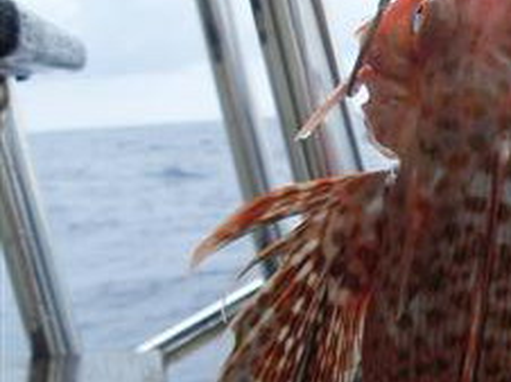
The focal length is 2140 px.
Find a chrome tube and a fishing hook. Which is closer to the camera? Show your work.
Chrome tube: at (200, 326), depth ≈ 168.4 cm
Fishing hook: at (371, 32), depth ≈ 61.2 cm
Comparison: 61.2 < 168.4
Closer to the camera: fishing hook
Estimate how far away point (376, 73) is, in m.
0.622
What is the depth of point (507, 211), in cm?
61.3
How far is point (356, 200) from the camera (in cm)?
63.7
